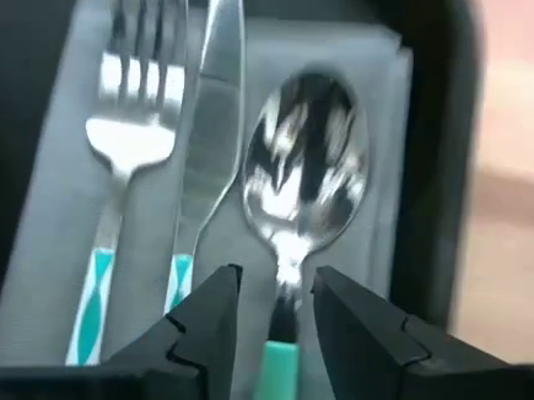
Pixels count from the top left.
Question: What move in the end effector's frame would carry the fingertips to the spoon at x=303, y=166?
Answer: Move the gripper 0.3 inches to the right, 1.0 inches up and 1.2 inches forward.

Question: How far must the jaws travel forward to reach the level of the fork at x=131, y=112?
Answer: The fork at x=131, y=112: 1.7 inches.

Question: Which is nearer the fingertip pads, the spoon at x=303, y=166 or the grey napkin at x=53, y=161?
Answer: I'd say the spoon.

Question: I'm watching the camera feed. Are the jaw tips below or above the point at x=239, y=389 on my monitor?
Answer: In the photo, the jaw tips are above the point at x=239, y=389.

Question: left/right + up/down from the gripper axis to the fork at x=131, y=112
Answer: To center the fork at x=131, y=112 on the tool axis, the gripper moves 1.9 inches to the left and 1.6 inches up.

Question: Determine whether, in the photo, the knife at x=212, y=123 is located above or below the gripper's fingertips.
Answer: The knife at x=212, y=123 appears above the gripper's fingertips in the photo.

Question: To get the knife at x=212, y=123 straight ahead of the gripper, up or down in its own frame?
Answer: For pointing at the knife at x=212, y=123, the required vertical shift in the gripper's frame is up.

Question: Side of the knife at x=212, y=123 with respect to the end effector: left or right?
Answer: Left for the knife at x=212, y=123.

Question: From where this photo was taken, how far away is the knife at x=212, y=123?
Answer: The knife at x=212, y=123 sits about 5.3 inches away.

